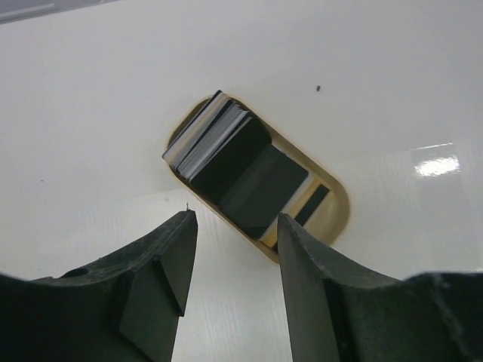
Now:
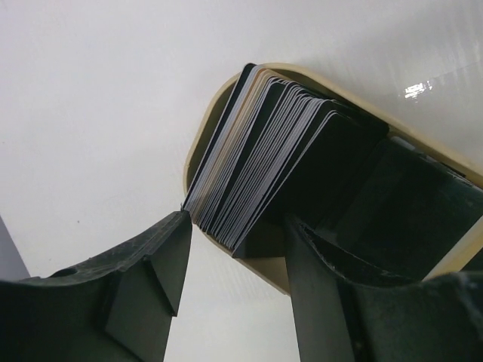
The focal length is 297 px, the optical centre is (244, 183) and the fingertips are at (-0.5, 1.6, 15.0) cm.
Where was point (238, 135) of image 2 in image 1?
[207, 120]
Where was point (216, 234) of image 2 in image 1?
[181, 170]
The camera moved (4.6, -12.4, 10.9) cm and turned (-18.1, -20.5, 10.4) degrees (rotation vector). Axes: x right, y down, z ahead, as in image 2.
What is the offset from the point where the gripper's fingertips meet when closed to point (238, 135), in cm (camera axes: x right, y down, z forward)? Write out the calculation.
In image 1: (207, 120)
Lens distortion: small
Without the rotation = (207, 120) rotated by (18.1, 20.5, -10.4) degrees = (295, 8)
Parallax in y = 8 - 135 = -127 px
Pixels from centre = 8 - 183 = -175 px
Depth = (focal length * move down - pixels from centre * move ahead) / parallax = (297 * (-12.4) - (-175) * 10.9) / (-127) = (-3682.8 - (-1907.5)) / (-127) = -1775.3 / (-127) = 14.0 cm
Right of the camera = (x - centre x) * depth / focal length = (238 - 244) * 14.0 / 297 = -0.3 cm
Down from the camera = (y - centre y) * depth / focal length = (135 - 183) * 14.0 / 297 = -2.3 cm
Offset = (right, down, depth) - fingertips = (-0.3, -2.3, 14.0) - (-0.5, 1.6, 15.0) = (0.2, -3.9, -1.0) cm
Between the fingers? no
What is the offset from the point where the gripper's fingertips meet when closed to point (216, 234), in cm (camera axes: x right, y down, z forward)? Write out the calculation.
In image 1: (181, 170)
Lens distortion: small
Without the rotation = (181, 170) rotated by (18.1, 20.5, -10.4) degrees = (278, 74)
Parallax in y = 74 - 234 = -160 px
Pixels from centre = 74 - 183 = -109 px
Depth = (focal length * move down - pixels from centre * move ahead) / parallax = (297 * (-12.4) - (-109) * 10.9) / (-160) = (-3682.8 - (-1188.1)) / (-160) = -2494.7 / (-160) = 15.6 cm
Right of the camera = (x - centre x) * depth / focal length = (216 - 244) * 15.6 / 297 = -1.5 cm
Down from the camera = (y - centre y) * depth / focal length = (234 - 183) * 15.6 / 297 = 2.7 cm
Offset = (right, down, depth) - fingertips = (-1.5, 2.7, 15.6) - (-0.5, 1.6, 15.0) = (-1.0, 1.1, 0.6) cm
Between the fingers? maybe
